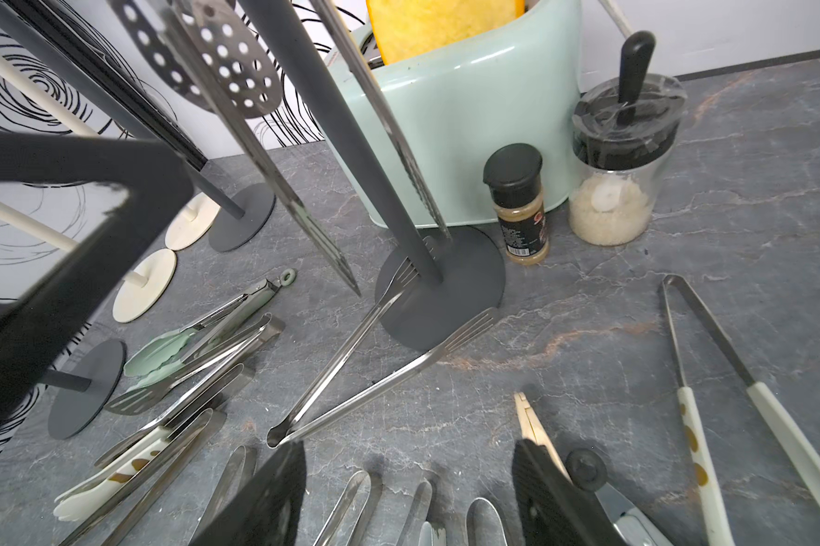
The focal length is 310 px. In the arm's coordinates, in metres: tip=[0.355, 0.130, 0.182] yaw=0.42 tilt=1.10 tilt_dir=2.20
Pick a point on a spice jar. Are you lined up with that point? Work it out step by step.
Spice jar: pixel (514, 164)
Where the gripper would land, going straight down: (496, 487)
Offset right in the picture ≈ 0.056 m
Offset up in the picture ≈ 0.177 m
Picture right, in the arm's axes = (cos(yaw), sin(yaw)) = (cos(0.42), sin(0.42)) = (0.913, 0.408)
Picture up, in the arm's axes = (-sin(yaw), cos(yaw)) = (-0.408, 0.913)
Move = offset right × picture right + offset up × picture up = 0.056 × (0.913, 0.408) + 0.177 × (-0.408, 0.913) = (-0.021, 0.184) m
New position = tip + move = (0.355, 0.130) + (-0.021, 0.184) = (0.334, 0.314) m
Length of the move = √((-0.021)² + 0.184²) = 0.185 m
Lined up (within 0.02 m)? 0.185 ≥ 0.02, so no
